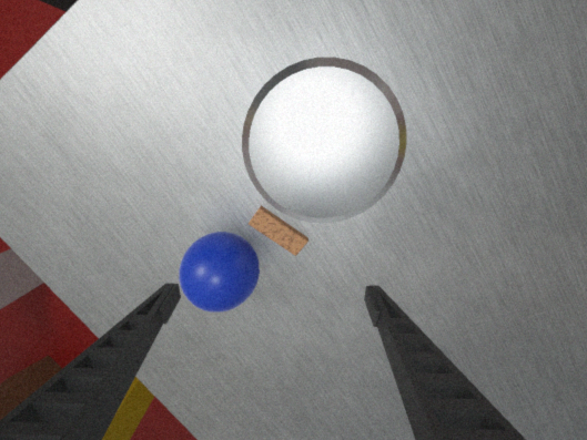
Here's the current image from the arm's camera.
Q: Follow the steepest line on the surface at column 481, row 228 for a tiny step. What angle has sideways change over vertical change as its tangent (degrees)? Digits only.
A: 90
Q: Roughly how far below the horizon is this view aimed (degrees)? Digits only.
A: 68
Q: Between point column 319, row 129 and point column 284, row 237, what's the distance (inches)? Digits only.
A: 6
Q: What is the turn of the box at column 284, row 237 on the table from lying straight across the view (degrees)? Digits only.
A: 35
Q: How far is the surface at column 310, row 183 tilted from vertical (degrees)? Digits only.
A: 90
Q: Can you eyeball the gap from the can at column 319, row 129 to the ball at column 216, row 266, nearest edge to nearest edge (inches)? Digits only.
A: 3
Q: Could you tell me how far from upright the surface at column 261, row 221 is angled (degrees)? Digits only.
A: 89
